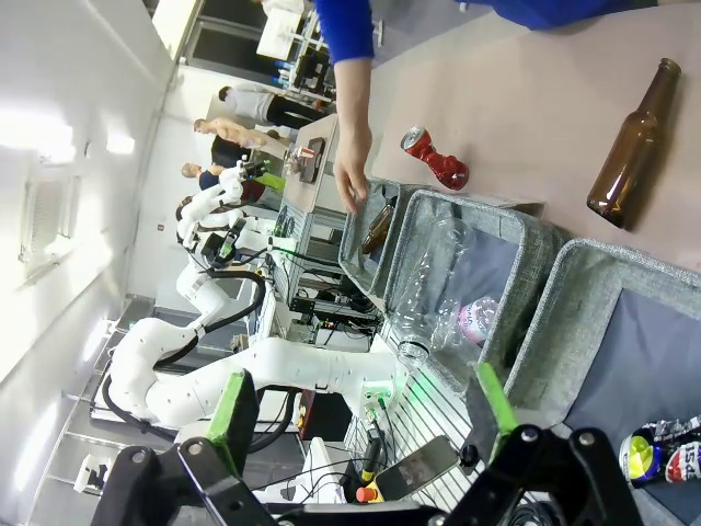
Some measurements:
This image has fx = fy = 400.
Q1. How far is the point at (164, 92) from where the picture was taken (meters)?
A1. The depth is 4.70 meters.

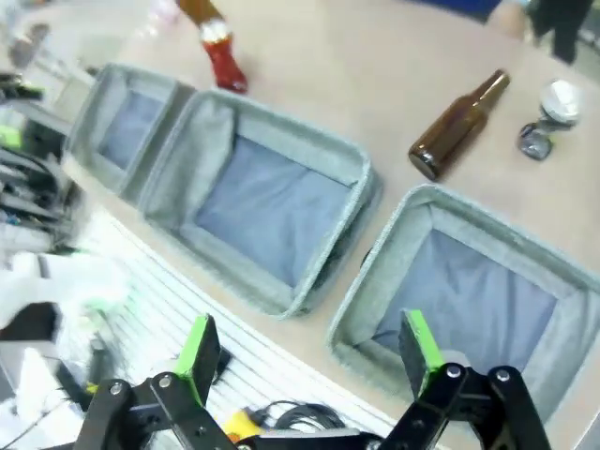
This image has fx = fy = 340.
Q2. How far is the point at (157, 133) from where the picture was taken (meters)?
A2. The depth is 0.48 meters.

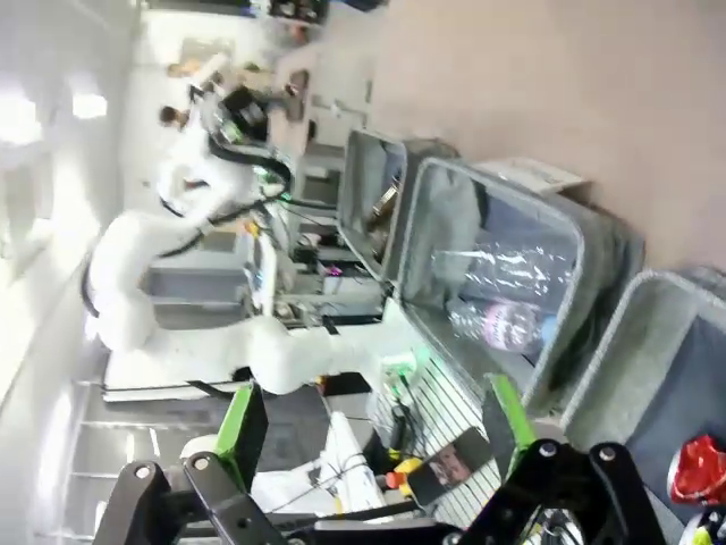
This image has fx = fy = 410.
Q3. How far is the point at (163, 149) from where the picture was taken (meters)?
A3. The depth is 4.69 meters.

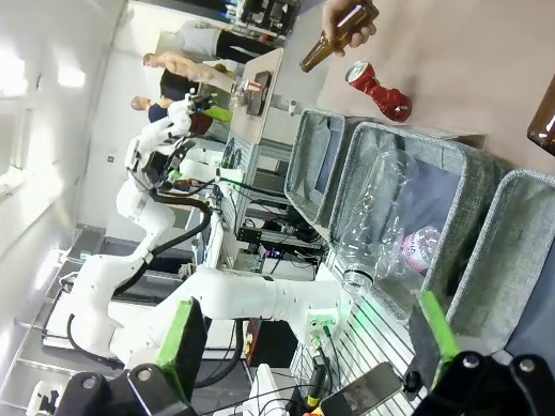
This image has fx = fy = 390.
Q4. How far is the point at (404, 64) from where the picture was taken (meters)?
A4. The depth is 0.68 meters.

